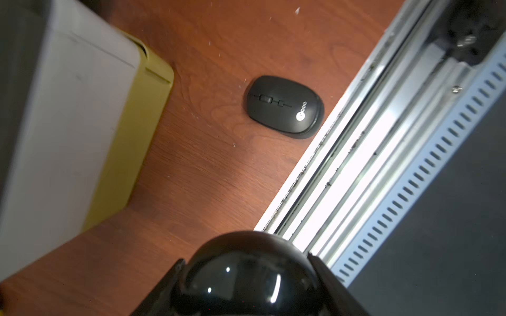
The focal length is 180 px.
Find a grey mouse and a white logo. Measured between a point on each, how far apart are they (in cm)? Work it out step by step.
Grey mouse: pixel (283, 104), depth ≈ 21.4 cm
White logo: pixel (301, 115), depth ≈ 21.2 cm
Difference in the image plane ≈ 2.4 cm
Depth difference = 21.4 − 21.2 = 0.2 cm
Total distance = √(difference in the image plane² + depth difference²) = √(2.4² + 0.2²) = 2.4 cm
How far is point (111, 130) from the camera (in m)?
0.168
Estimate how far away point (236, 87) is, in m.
0.238
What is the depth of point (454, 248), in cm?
26.0
